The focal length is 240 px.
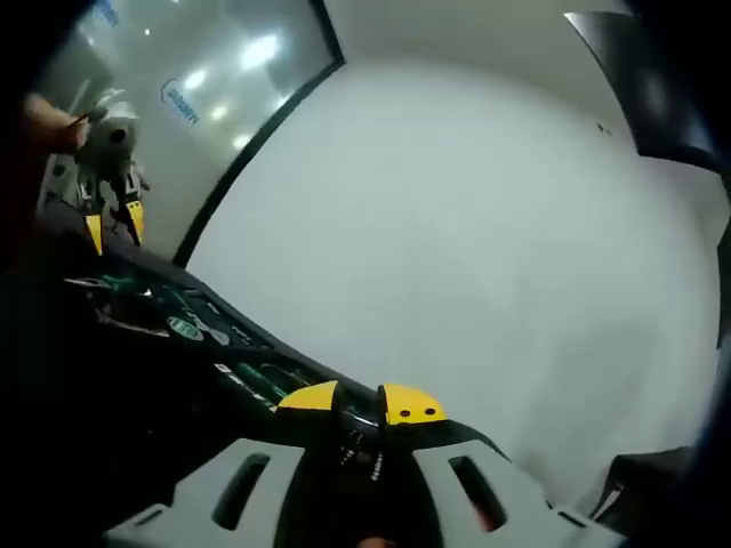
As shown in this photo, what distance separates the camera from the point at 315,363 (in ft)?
1.87

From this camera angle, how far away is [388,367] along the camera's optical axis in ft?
1.94

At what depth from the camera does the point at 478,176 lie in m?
0.71

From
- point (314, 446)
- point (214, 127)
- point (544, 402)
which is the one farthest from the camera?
point (214, 127)

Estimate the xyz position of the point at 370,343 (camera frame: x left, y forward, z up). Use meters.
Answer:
(-0.020, 0.620, -0.186)

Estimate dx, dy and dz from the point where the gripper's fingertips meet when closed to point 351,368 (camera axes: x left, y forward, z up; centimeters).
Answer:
(4.3, 48.0, -20.0)

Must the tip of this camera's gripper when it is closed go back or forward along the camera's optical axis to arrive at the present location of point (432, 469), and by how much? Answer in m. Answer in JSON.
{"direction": "back", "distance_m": 0.082}

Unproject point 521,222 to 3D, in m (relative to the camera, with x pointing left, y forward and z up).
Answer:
(-0.501, 0.635, 0.160)

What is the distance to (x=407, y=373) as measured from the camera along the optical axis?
1.891 ft

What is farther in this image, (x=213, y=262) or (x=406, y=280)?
(x=213, y=262)

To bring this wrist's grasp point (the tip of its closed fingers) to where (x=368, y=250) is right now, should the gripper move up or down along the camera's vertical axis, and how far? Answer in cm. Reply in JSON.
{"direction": "up", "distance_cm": 11.9}

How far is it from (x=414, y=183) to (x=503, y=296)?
0.45 meters

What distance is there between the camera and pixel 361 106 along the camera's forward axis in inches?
36.82

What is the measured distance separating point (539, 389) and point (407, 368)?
0.40m

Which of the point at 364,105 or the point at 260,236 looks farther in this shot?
the point at 364,105

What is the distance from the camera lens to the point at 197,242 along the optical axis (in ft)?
2.85

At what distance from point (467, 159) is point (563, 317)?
2.045ft

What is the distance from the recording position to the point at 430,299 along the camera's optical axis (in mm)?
624

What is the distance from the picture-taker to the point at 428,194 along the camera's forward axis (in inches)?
28.46

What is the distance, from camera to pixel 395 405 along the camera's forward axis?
8.3 centimetres

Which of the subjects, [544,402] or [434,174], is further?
[434,174]

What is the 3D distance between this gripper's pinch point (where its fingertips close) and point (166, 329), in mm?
238

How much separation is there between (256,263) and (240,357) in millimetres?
556

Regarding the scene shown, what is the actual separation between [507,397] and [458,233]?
0.49m

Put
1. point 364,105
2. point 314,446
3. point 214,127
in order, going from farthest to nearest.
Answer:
point 364,105
point 214,127
point 314,446

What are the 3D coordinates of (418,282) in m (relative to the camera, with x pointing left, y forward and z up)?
(-0.151, 0.645, -0.027)

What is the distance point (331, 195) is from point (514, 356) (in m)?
0.75
